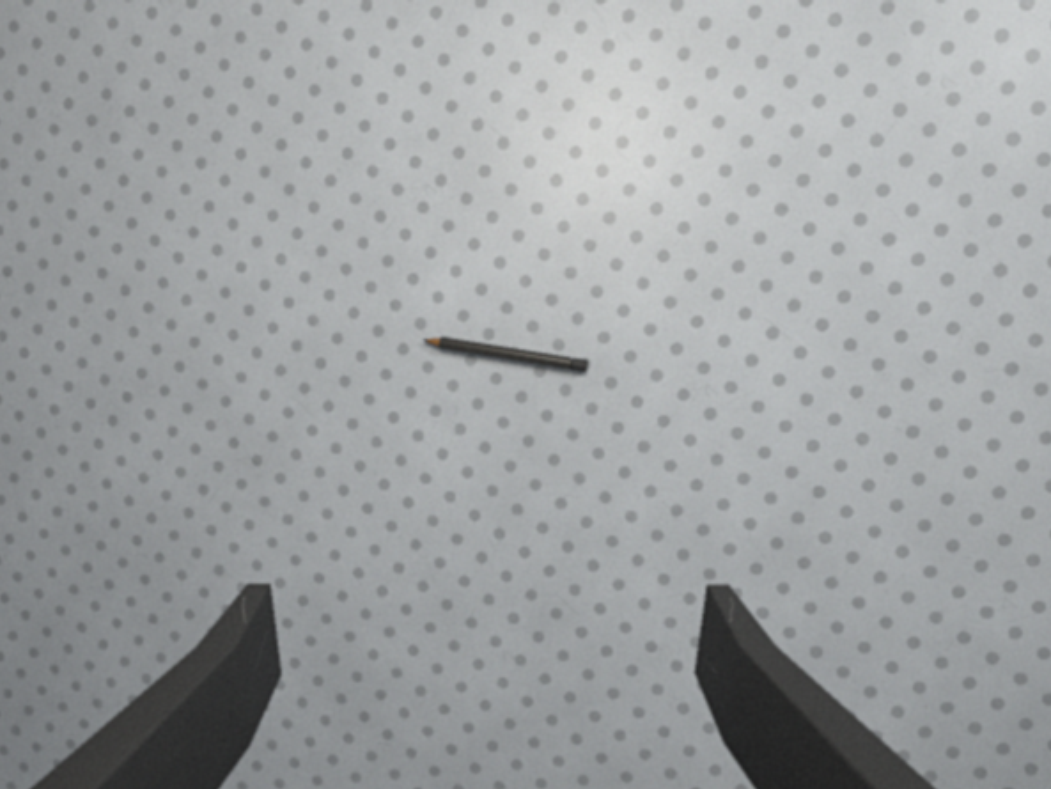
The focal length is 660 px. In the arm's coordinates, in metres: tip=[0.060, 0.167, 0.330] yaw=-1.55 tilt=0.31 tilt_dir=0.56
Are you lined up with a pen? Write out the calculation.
Pen: at (509, 353)
Where the gripper would land: (564, 454)
Offset right in the image ≈ -0.033 m
Offset up in the image ≈ 0.060 m
Image right, in the arm's axes = (cos(yaw), sin(yaw)) = (cos(-1.55), sin(-1.55)) = (0.021, -1.000)
Image up, in the arm's axes = (-sin(yaw), cos(yaw)) = (1.000, 0.021)
Move = offset right × image right + offset up × image up = -0.033 × (0.021, -1.000) + 0.060 × (1.000, 0.021) = (0.059, 0.034) m
Goal = tip + move = (0.060, 0.167) + (0.059, 0.034) = (0.119, 0.201) m
Distance to move = √(0.059² + 0.034²) = 0.068 m
Lined up (within 0.02 m)? 0.068 ≥ 0.02, so no
